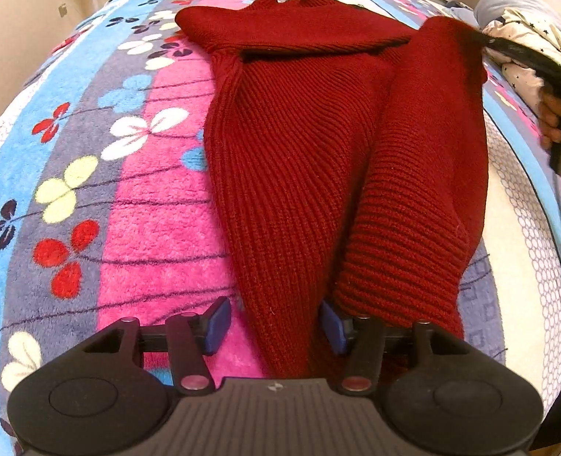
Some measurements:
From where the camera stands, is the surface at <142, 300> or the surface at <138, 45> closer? the surface at <142, 300>
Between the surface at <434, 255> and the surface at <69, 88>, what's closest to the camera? the surface at <434, 255>
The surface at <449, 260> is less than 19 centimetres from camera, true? yep
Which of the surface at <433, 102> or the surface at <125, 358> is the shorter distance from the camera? the surface at <125, 358>
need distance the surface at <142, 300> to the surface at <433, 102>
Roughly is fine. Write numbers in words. twenty-seven centimetres
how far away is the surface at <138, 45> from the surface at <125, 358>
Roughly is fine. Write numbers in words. forty-three centimetres
